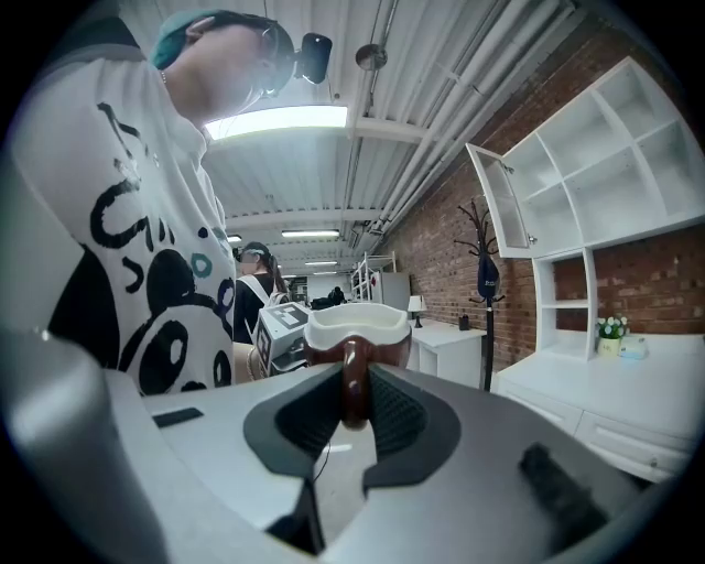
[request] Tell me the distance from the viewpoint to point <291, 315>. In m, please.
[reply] 0.217 metres
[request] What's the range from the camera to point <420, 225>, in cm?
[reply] 249.3 centimetres
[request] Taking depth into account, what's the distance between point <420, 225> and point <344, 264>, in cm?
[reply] 240.3 centimetres
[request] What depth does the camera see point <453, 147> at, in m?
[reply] 1.312 metres
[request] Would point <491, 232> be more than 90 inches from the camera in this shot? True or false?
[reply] false
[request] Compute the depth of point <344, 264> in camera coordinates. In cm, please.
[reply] 444.0 centimetres
